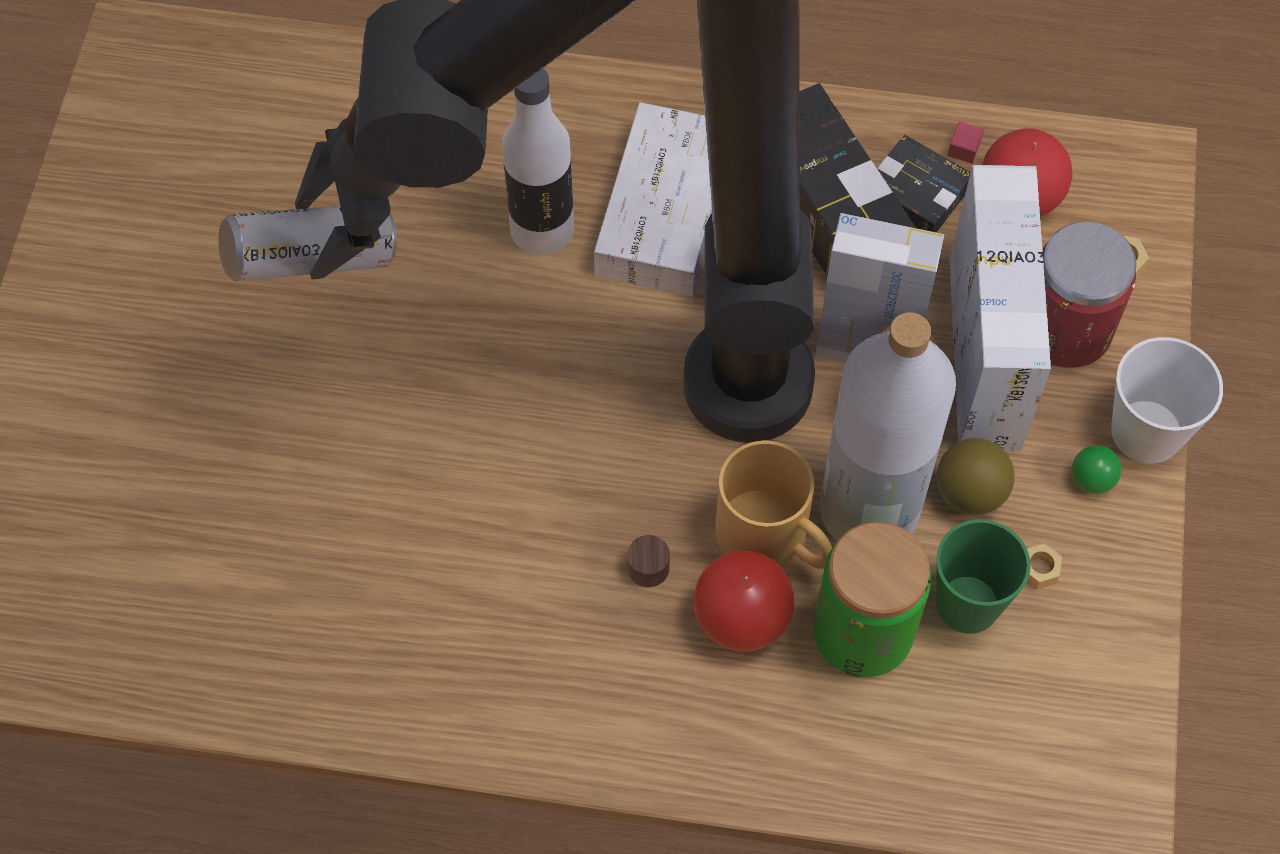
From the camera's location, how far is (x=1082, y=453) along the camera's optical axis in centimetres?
181.5

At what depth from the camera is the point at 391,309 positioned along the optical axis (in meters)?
1.921

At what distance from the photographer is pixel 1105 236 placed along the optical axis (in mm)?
1814

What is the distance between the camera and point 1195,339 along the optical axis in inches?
117.44

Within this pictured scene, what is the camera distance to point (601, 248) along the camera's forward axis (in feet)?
6.237

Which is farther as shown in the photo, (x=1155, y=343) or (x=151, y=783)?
(x=151, y=783)

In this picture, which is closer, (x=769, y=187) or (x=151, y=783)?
(x=769, y=187)

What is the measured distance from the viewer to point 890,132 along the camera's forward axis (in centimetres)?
201.2

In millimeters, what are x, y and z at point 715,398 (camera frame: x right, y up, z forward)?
(66, 25, 1839)

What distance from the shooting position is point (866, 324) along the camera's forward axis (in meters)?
1.829

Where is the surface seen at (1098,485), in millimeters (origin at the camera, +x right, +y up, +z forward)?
(396, -51, 1806)

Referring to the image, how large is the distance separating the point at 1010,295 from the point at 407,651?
0.589 metres

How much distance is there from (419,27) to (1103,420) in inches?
30.56

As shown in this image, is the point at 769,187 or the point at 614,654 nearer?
the point at 769,187

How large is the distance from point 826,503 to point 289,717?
0.487m

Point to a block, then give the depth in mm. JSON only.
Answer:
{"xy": [965, 142], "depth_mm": 1981}

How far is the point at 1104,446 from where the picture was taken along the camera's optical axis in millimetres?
1819

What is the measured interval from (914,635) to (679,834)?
1003mm
